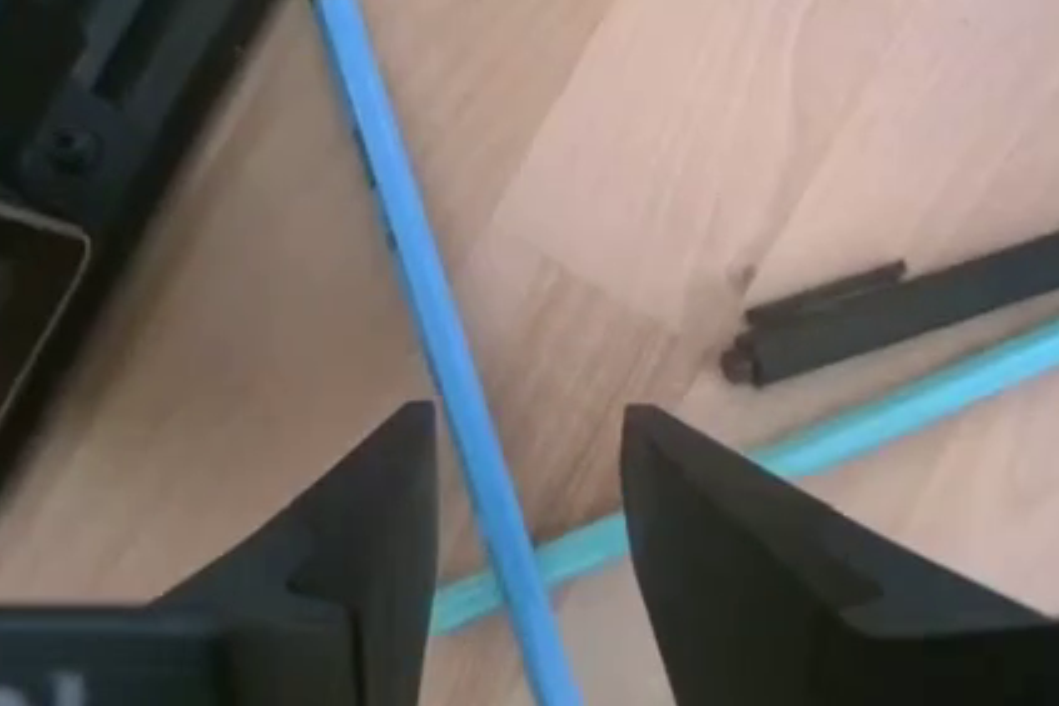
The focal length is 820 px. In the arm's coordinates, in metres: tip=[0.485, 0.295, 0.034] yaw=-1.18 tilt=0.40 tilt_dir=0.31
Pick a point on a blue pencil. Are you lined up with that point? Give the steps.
Blue pencil: at (489, 486)
Spot straight below the gripper: (500, 437)
Gap right in the image ≈ -0.001 m
Gap up in the image ≈ -0.008 m
Image right, in the arm's axes = (cos(yaw), sin(yaw)) = (cos(-1.18), sin(-1.18)) = (0.381, -0.925)
Image up, in the arm's axes = (-sin(yaw), cos(yaw)) = (0.925, 0.381)
Move = gap right × image right + gap up × image up = -0.001 × (0.381, -0.925) + (-0.008) × (0.925, 0.381) = (-0.008, -0.002) m
Target = tip + move = (0.485, 0.295) + (-0.008, -0.002) = (0.477, 0.293) m
Length of the move = √((-0.008)² + (-0.002)²) = 0.008 m
Lined up (within 0.02 m)? 0.008 < 0.02, so yes
